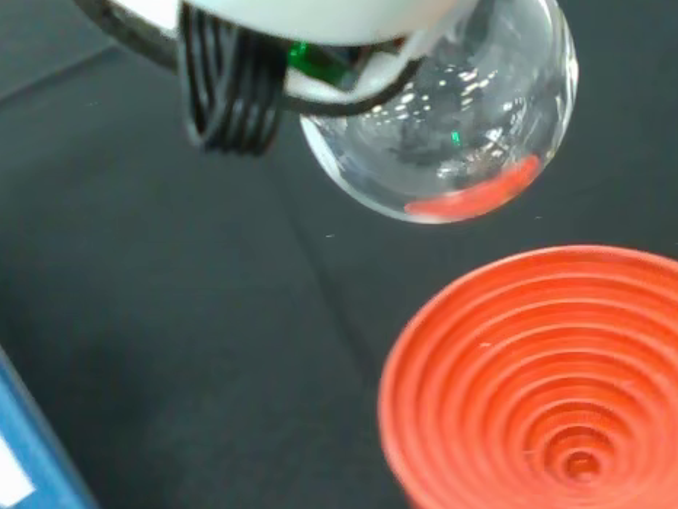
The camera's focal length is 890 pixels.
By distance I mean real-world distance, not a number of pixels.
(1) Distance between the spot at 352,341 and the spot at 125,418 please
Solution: approx. 3.4 in
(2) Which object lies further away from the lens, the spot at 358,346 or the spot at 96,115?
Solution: the spot at 96,115
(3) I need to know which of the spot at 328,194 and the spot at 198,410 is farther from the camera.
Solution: the spot at 328,194
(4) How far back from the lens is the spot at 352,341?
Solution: approx. 12.5 in
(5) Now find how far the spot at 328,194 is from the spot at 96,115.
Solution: approx. 6.4 in
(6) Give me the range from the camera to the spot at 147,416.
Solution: approx. 12.5 in
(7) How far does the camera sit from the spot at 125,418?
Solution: approx. 12.6 in
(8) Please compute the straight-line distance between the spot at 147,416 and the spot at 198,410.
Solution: approx. 0.8 in
